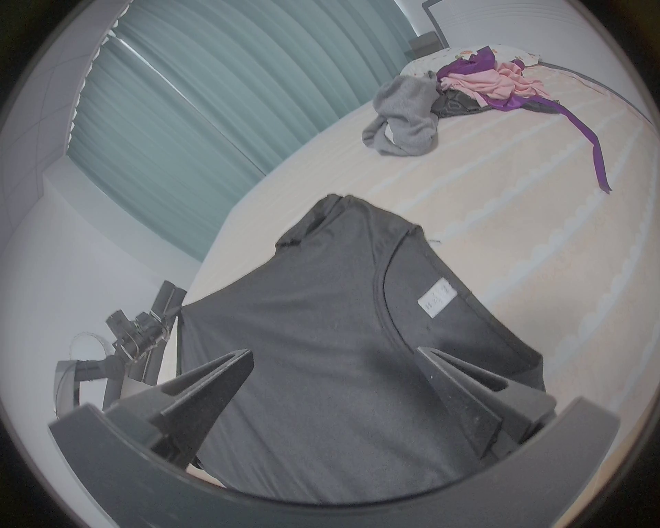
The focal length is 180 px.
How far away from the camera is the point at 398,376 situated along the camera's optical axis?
0.125 meters

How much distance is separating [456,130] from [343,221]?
0.960 ft

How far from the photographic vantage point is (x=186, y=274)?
1996 mm

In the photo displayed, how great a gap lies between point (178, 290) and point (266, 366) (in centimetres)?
240.5

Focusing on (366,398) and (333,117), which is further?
(333,117)

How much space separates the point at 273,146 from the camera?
1.265m

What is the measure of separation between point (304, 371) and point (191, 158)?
6.277 ft

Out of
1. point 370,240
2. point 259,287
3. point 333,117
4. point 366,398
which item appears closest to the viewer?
point 366,398

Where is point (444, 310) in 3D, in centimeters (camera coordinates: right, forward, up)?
(9.8, 13.3, -4.0)

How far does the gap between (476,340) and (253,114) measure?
1.680 metres

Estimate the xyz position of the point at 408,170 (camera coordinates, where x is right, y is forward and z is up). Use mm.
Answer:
(131, 262, 156)

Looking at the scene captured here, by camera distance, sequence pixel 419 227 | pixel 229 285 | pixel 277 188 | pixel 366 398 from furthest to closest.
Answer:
1. pixel 277 188
2. pixel 229 285
3. pixel 419 227
4. pixel 366 398

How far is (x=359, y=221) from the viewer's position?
0.833ft

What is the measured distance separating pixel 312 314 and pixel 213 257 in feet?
2.586

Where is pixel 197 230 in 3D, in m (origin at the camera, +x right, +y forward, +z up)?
(-1.594, 1.813, 0.407)

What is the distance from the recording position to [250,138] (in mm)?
1186

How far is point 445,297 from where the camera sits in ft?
0.454

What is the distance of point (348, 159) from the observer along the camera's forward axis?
428mm

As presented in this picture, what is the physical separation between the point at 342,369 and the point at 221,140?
1.758m

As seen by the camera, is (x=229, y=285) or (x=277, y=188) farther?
(x=277, y=188)

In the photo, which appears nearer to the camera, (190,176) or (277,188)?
(277,188)

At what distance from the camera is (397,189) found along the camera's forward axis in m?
0.251

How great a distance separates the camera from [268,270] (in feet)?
1.105
